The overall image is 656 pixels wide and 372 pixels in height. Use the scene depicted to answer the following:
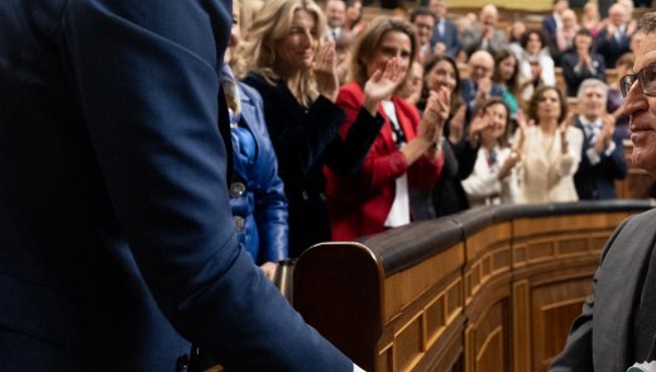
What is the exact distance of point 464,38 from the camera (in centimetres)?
840

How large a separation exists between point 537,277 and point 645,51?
249 centimetres

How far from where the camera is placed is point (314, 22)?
2526 millimetres

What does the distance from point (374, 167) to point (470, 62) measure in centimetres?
264

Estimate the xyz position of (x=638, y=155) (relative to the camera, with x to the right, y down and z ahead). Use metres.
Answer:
(0.49, -0.05, 1.49)

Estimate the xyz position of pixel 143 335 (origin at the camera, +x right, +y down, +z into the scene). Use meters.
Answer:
(-0.19, 0.15, 1.00)

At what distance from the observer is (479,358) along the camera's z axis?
2.89 metres

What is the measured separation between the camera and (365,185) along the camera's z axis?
9.29 ft

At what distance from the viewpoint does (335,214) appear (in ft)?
9.57

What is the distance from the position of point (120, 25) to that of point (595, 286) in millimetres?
986

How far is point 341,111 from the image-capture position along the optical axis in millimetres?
2470

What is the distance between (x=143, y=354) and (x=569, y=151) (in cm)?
377

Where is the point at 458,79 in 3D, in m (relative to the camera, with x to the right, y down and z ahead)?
(0.55, -0.45, 4.06)

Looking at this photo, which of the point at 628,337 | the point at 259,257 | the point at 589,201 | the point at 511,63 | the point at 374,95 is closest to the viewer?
the point at 628,337

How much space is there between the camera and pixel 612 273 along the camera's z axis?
1522 millimetres

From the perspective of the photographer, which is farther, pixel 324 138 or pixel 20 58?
pixel 324 138

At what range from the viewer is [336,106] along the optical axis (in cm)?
245

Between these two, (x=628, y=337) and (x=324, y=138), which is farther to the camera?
(x=324, y=138)

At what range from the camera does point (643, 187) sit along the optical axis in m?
6.07

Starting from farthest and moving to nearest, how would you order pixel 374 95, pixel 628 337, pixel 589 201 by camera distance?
1. pixel 589 201
2. pixel 374 95
3. pixel 628 337

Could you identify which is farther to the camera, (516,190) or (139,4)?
(516,190)

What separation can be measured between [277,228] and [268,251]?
57mm

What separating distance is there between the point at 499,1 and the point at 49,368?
18.3 m
